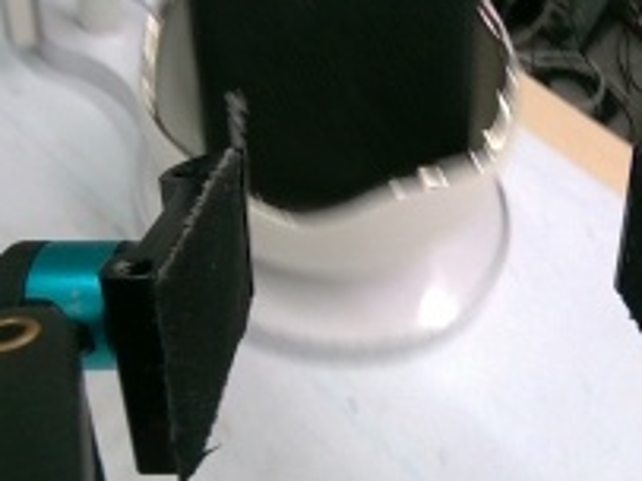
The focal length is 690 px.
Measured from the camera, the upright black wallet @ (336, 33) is 224 mm away.
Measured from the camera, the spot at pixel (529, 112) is 413 mm away.
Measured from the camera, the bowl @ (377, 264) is 231 mm away.
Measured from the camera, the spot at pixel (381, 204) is 206 mm away.
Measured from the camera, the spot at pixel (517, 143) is 370 mm away.
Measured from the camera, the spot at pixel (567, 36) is 1586 mm away.
